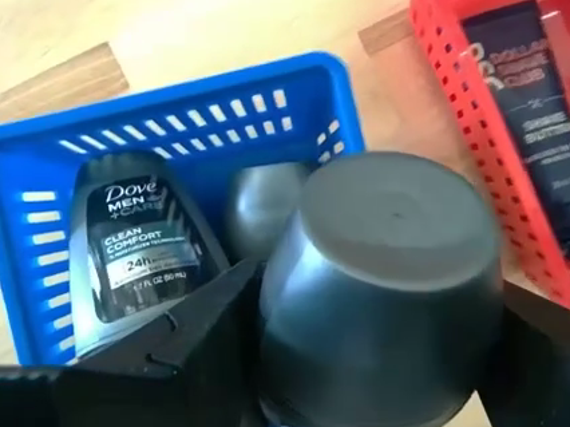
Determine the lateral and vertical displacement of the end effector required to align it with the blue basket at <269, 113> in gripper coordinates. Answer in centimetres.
left 2.7 centimetres and up 3.3 centimetres

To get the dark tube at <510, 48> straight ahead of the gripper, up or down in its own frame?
up

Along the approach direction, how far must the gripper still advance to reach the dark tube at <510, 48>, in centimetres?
8.3 centimetres

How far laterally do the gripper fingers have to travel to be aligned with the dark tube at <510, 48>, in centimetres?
right 6.6 centimetres

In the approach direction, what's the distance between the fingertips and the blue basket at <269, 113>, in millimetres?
56 millimetres

